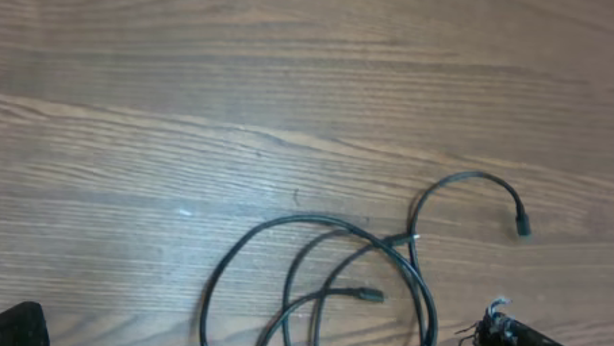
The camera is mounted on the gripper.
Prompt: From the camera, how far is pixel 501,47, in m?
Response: It's about 0.533 m away.

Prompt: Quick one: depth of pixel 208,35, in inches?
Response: Roughly 15.7 in.

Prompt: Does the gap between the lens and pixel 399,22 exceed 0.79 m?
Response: No.

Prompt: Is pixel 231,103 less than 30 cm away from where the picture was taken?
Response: No.

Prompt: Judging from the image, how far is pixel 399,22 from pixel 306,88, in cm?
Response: roughly 14.5 cm

